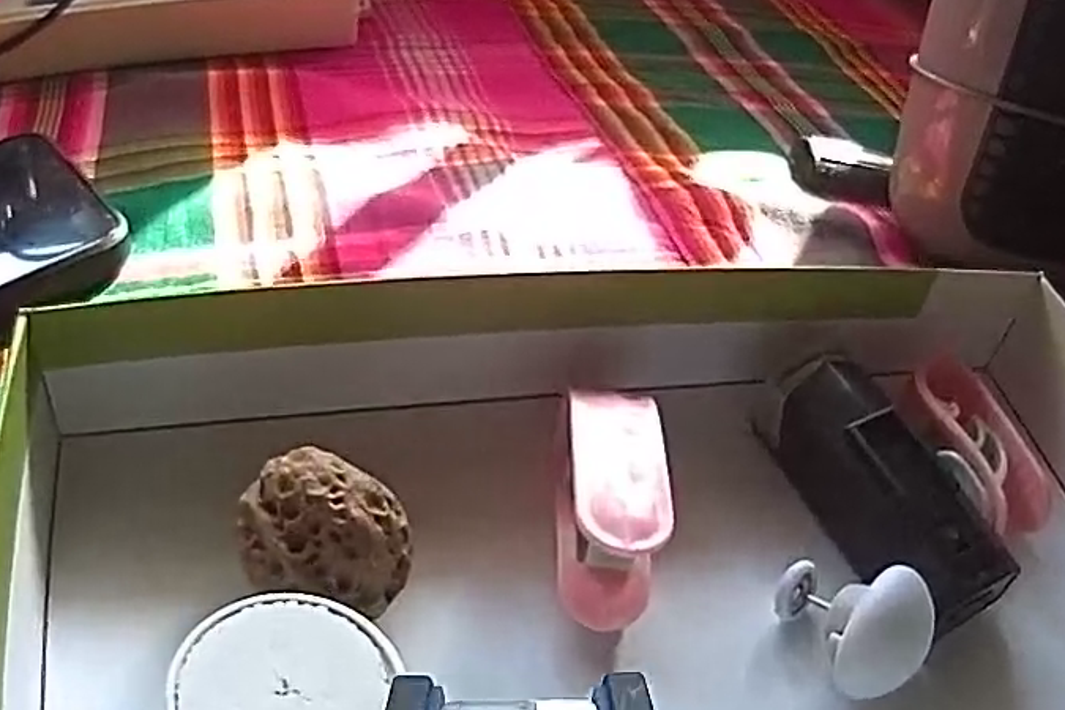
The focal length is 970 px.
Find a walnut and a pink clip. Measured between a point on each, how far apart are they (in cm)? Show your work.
Walnut: at (325, 529), depth ≈ 15.3 cm
Pink clip: at (614, 505), depth ≈ 16.7 cm
Gap across the image ≈ 4.7 cm
Depth gap = 16.7 - 15.3 = 1.4 cm
Distance = sqrt(gap across the image^2 + depth gap^2) = sqrt(4.7^2 + 1.4^2) = 4.9 cm
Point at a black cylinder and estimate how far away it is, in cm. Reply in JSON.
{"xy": [900, 489], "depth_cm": 18.3}
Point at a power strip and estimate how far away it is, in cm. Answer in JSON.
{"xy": [27, 2], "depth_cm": 28.7}
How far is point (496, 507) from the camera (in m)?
0.193
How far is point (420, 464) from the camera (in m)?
0.197
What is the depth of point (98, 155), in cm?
26.6
